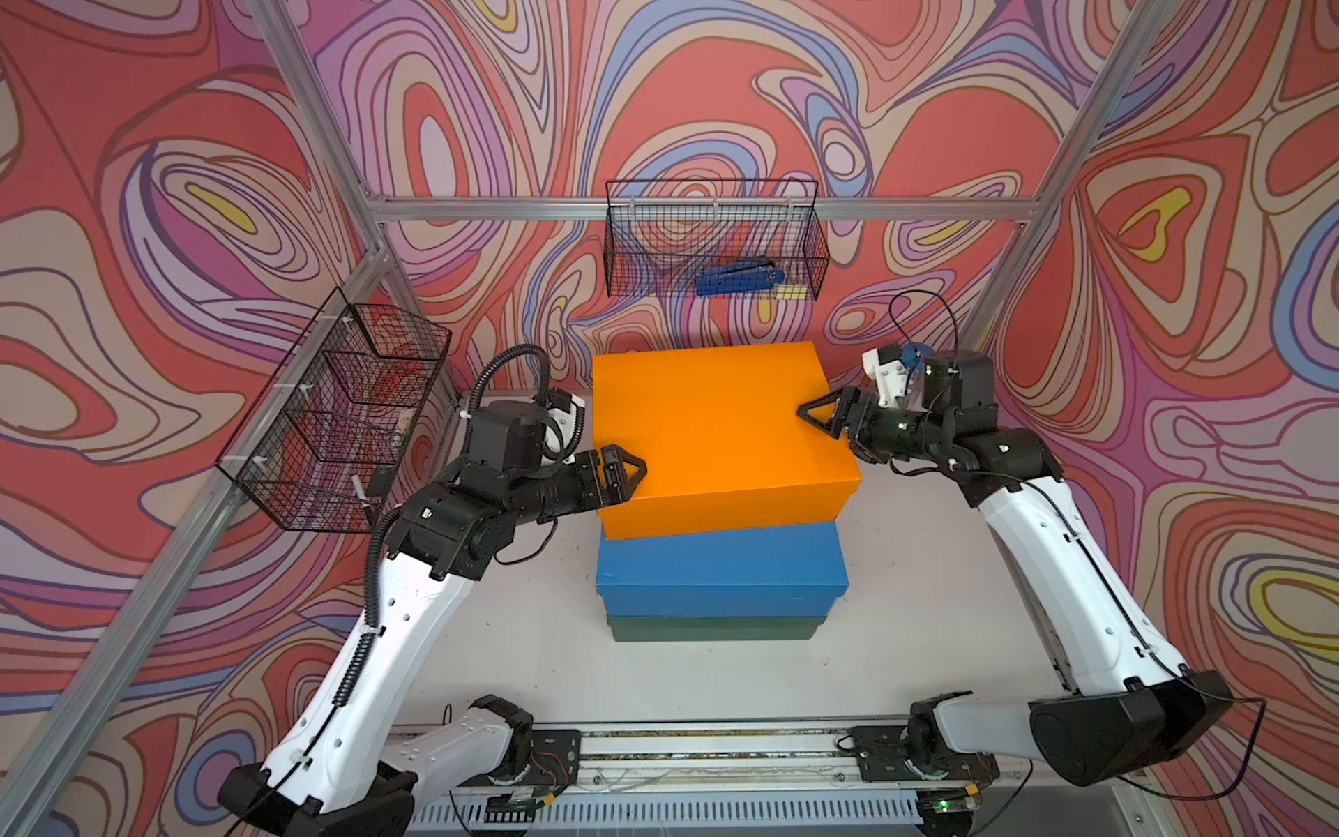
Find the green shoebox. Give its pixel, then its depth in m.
(625, 628), 0.803 m
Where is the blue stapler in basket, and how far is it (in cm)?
(767, 275), 87.9 cm
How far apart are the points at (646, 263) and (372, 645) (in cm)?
83.2
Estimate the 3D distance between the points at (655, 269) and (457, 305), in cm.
42.6
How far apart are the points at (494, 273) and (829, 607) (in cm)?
87.2
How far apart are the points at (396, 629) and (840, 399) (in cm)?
51.9
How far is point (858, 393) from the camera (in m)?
0.62
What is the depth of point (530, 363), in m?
1.20
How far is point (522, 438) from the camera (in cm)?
47.5
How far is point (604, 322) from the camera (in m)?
1.13
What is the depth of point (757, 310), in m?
1.11
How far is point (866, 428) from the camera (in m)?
0.62
